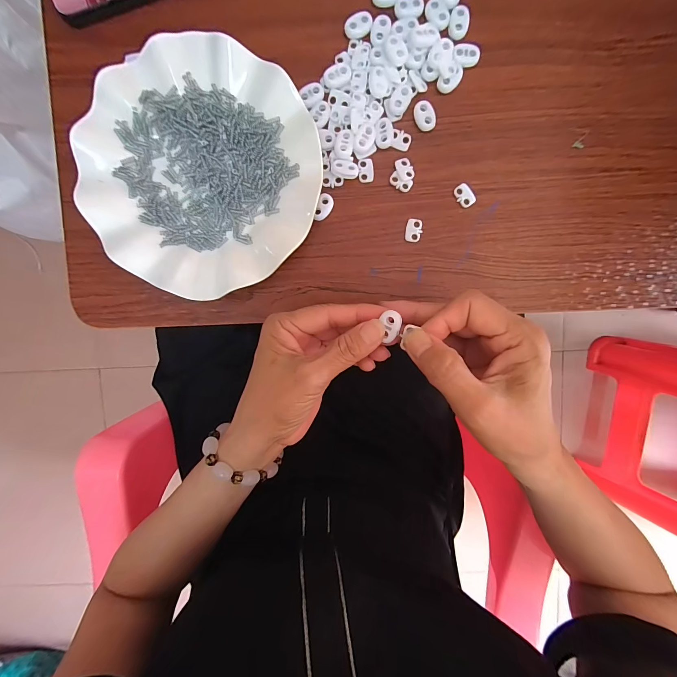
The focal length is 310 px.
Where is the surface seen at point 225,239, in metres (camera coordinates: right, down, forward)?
(-0.095, -0.083, 0.261)

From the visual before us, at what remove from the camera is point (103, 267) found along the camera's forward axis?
26.4cm

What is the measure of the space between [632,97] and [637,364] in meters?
0.646

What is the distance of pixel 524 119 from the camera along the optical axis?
0.258 meters

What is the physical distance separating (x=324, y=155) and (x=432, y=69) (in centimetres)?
10.7

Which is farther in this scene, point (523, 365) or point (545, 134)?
point (545, 134)

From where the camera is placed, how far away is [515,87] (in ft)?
0.837

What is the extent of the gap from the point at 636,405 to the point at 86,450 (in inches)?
37.11

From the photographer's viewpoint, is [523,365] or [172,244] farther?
[172,244]

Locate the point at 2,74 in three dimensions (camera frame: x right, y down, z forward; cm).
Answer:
(-43.7, -34.3, 40.6)

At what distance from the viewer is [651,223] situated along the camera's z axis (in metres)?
0.263

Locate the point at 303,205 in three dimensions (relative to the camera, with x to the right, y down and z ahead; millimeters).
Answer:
(-27, -104, 245)

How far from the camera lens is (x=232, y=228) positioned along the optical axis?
0.852 feet

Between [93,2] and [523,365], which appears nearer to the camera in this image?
[523,365]

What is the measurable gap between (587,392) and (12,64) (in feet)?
3.998

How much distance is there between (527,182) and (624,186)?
81mm

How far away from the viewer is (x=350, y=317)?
0.214m

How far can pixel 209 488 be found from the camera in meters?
0.224

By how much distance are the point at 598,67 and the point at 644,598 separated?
0.431 metres

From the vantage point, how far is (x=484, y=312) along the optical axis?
0.612ft

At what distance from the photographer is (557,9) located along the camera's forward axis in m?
0.251
